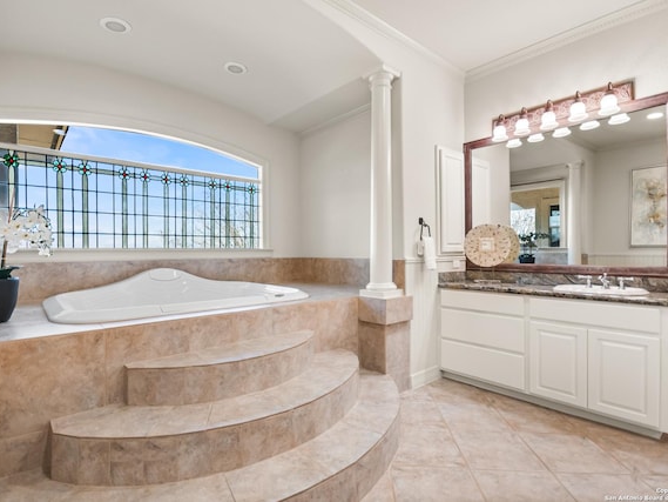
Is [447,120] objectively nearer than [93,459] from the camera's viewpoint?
No

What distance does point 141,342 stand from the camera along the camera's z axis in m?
1.79

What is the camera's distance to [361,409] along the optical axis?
2121 millimetres

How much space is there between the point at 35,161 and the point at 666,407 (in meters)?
4.63

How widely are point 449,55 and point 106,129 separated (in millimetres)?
3045

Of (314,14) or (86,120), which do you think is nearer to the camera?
(314,14)

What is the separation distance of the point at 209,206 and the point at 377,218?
78.3 inches

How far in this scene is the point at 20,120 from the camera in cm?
274

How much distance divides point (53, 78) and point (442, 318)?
371cm

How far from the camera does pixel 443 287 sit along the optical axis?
3.10 meters

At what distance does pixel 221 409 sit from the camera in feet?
5.54

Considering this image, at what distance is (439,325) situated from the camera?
312 centimetres

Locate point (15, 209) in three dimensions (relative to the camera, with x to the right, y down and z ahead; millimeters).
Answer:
(-2453, -317, 2760)

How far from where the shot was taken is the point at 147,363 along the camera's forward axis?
68.7 inches

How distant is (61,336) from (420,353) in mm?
2424

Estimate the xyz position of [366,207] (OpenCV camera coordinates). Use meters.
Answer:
(0.32, -0.43, 3.57)

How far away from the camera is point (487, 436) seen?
215cm

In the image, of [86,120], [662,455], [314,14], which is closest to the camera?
[662,455]

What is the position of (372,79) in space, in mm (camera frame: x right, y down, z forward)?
(297, -1322, 2795)

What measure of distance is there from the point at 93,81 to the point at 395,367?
3396mm

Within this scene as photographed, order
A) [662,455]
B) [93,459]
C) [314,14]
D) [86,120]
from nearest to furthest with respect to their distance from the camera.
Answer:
[93,459] < [662,455] < [314,14] < [86,120]

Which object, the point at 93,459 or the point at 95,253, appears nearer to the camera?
the point at 93,459

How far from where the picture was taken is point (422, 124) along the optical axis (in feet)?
9.88
